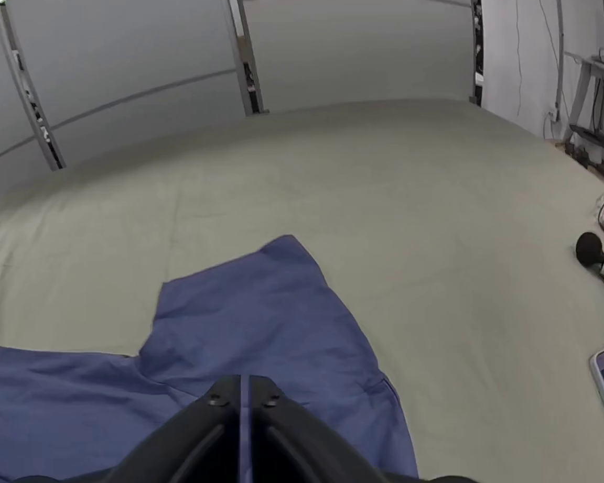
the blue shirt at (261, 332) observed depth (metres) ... 0.24
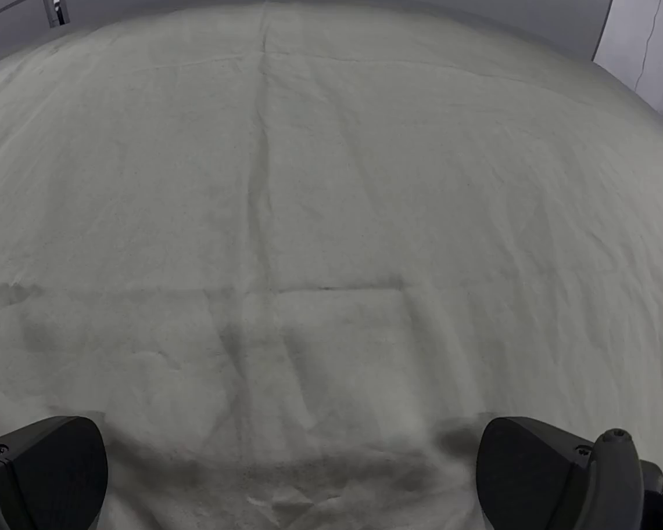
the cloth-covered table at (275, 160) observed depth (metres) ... 0.14
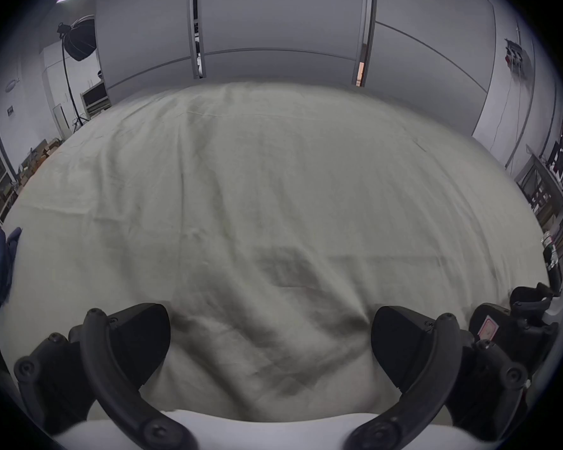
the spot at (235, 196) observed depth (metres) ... 0.12
